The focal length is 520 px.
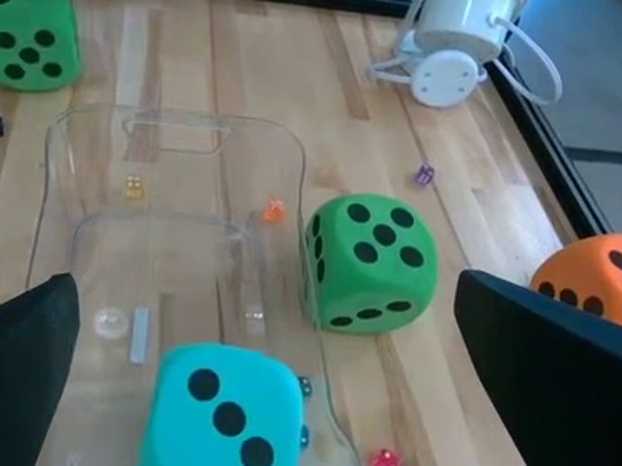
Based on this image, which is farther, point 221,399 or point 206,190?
point 206,190

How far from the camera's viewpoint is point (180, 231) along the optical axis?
41.3 cm

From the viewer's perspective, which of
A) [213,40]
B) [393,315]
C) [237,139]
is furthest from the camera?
[213,40]

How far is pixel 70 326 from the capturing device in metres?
0.097

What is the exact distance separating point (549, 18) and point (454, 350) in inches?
118.67

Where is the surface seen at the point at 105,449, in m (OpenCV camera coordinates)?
(-0.126, 0.134, 0.308)

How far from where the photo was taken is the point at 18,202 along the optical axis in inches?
14.98

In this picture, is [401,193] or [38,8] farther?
[401,193]

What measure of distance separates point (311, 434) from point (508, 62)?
514 millimetres

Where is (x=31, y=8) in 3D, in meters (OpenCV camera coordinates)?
(-0.231, -0.187, 0.395)

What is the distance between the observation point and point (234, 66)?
1.813 ft

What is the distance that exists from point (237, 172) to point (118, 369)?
0.206 metres

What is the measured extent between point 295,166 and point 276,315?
0.516 ft

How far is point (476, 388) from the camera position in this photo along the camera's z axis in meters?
0.414

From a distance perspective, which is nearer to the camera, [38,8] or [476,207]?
[38,8]

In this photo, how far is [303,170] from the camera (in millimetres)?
488

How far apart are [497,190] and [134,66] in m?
0.390

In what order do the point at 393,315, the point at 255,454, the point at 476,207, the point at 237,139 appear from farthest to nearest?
the point at 476,207, the point at 237,139, the point at 393,315, the point at 255,454

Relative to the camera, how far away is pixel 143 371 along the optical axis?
0.341 metres

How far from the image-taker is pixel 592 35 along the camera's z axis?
9.592ft

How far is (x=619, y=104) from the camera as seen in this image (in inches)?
101.84

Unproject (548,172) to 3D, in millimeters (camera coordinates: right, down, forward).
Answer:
(245, -64, 584)

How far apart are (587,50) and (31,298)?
3.219 metres
